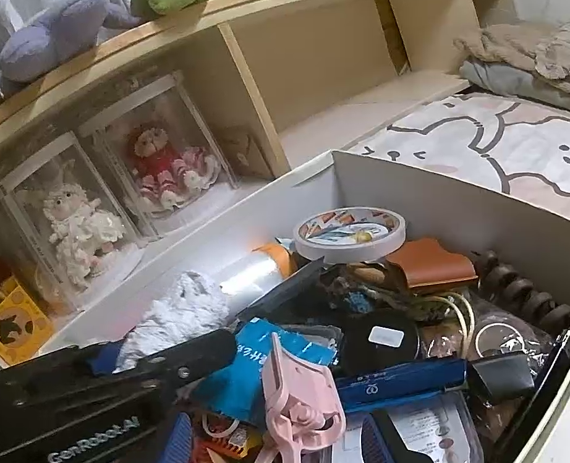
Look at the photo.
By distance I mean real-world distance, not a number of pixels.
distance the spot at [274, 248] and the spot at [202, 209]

~27.5 cm

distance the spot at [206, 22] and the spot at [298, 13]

~45.4 cm

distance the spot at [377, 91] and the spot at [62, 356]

~88.1 cm

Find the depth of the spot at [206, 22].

~42.5 cm

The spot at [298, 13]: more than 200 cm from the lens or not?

No

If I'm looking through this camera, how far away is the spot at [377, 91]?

~87.5 cm

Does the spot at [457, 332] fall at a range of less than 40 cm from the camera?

Yes

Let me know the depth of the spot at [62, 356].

~17.6 cm

